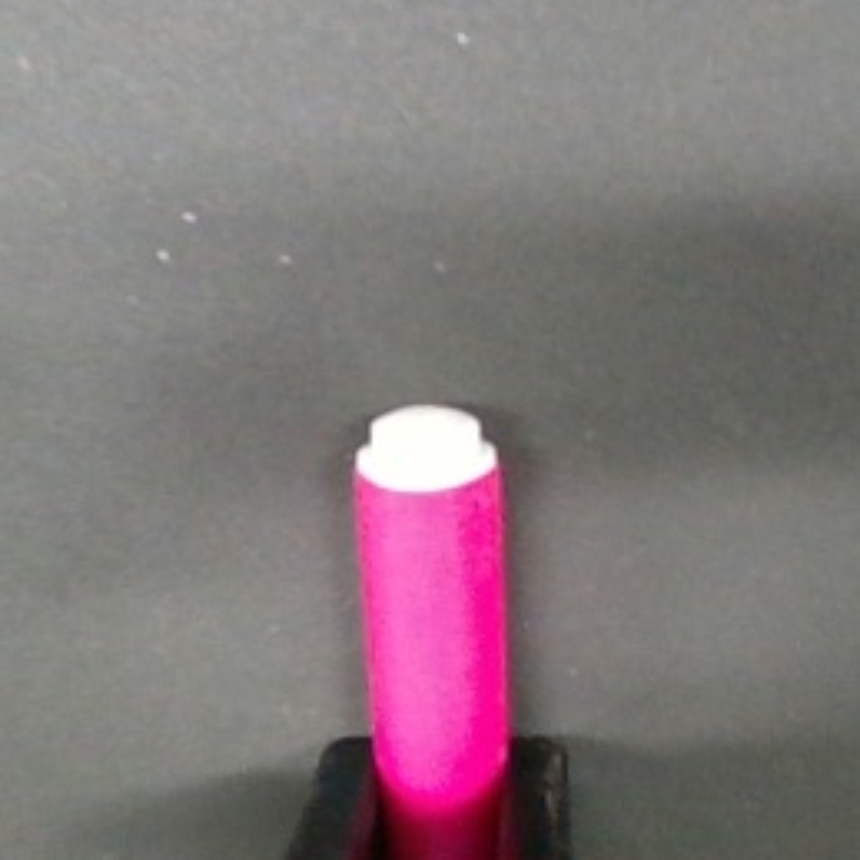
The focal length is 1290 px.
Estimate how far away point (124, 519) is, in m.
0.150
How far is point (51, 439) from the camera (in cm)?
14.7
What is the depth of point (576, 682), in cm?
15.9
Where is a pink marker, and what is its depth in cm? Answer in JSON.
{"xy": [426, 473], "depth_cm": 13.7}
